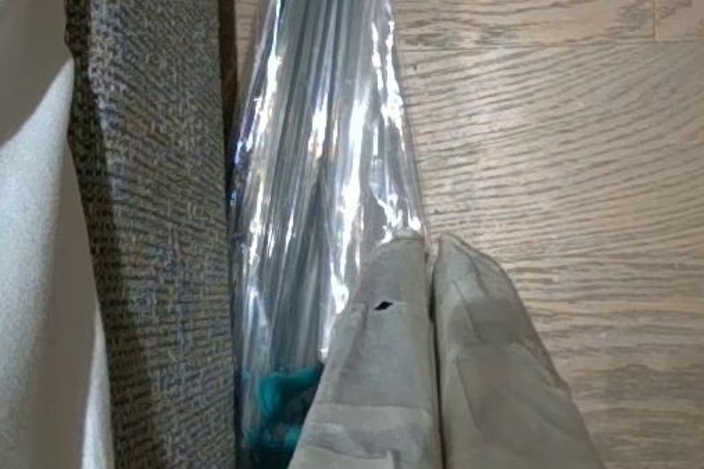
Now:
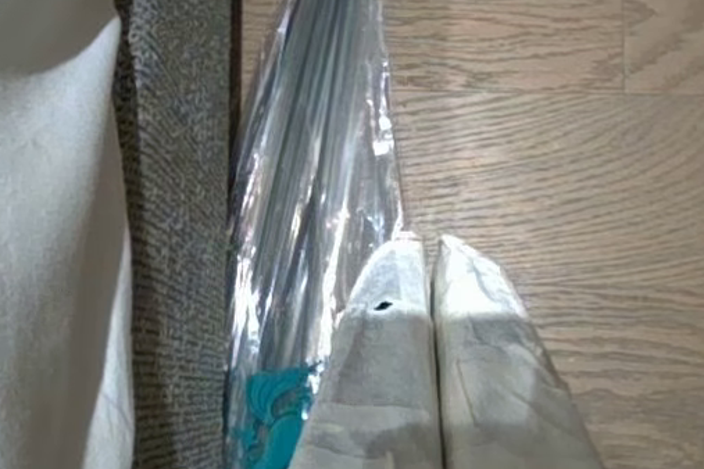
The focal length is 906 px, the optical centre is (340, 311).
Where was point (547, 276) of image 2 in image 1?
[576, 247]
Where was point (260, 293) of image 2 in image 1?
[268, 288]
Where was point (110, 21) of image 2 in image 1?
[61, 68]
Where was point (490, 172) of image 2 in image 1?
[510, 137]
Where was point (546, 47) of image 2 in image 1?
out of view
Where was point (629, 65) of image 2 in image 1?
[660, 10]
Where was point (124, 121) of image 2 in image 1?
[90, 172]
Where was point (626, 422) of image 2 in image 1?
[663, 399]
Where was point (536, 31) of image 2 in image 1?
out of view
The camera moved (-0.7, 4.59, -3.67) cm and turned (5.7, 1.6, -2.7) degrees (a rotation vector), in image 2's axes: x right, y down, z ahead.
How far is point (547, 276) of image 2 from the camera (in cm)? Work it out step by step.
Match in image 1: (576, 247)
Lens distortion: small
With the camera's turn undone = (576, 247) rotated by (-5.7, -1.6, 2.7) degrees = (549, 348)
Disparity in y = 348 - 276 = 72 px
Pixels from centre = 348 - 311 = 37 px
Depth = (focal length * move down - pixels from centre * move ahead) / disparity = (906 * 4.59 - 37 * (-3.67)) / 72 = (4158.54 - (-135.79)) / 72 = 4294.33 / 72 = 59.6 cm
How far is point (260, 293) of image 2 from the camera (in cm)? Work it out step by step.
Match in image 1: (268, 288)
Lens distortion: small
With the camera's turn undone = (268, 288) rotated by (-5.7, -1.6, 2.7) degrees = (241, 374)
Disparity in y = 374 - 293 = 81 px
Pixels from centre = 374 - 311 = 63 px
Depth = (focal length * move down - pixels from centre * move ahead) / disparity = (906 * 4.59 - 63 * (-3.67)) / 81 = (4158.54 - (-231.21)) / 81 = 4389.75 / 81 = 54.2 cm
